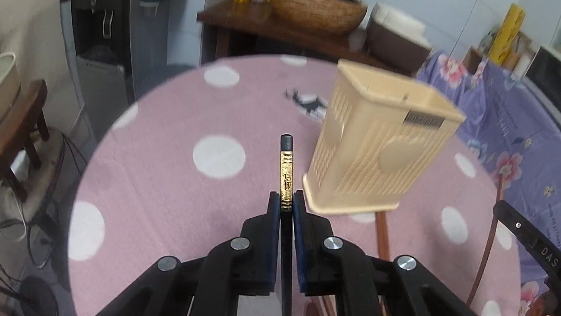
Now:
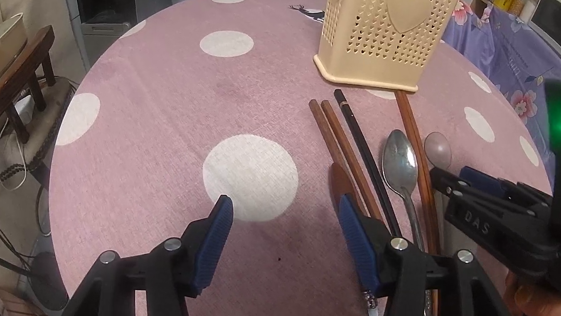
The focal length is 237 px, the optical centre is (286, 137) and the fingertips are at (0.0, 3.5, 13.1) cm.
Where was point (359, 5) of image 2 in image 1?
[352, 158]
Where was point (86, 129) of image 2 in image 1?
[95, 250]
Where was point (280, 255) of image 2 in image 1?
out of view
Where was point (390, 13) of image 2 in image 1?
[380, 161]
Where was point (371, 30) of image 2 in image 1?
[360, 175]
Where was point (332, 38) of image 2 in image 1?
[321, 178]
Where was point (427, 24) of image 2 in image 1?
[416, 163]
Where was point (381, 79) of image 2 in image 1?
[365, 204]
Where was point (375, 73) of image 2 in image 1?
[359, 202]
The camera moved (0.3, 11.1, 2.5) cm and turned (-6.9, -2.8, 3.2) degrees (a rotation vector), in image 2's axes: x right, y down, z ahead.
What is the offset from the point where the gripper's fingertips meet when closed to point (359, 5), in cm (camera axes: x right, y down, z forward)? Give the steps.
In image 1: (352, 158)
Lens distortion: too large to triangulate
Estimated depth ≈ 18.0 cm
Right of the camera ≈ 6.5 cm
Down from the camera ≈ -11.7 cm
Offset = (right, down, depth) - fingertips = (6.5, -11.7, 18.0) - (0.0, 3.5, 13.1) = (6.5, -15.2, 4.9) cm
Is that point where the fingertips would close? no
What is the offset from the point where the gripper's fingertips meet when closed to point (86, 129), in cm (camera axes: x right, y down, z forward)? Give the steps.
In image 1: (95, 250)
Lens distortion: too large to triangulate
Estimated depth ≈ 15.9 cm
Right of the camera ≈ -18.3 cm
Down from the camera ≈ -0.7 cm
Offset = (right, down, depth) - fingertips = (-18.3, -0.7, 15.9) - (0.0, 3.5, 13.1) = (-18.3, -4.2, 2.8) cm
Is that point where the fingertips would close? no
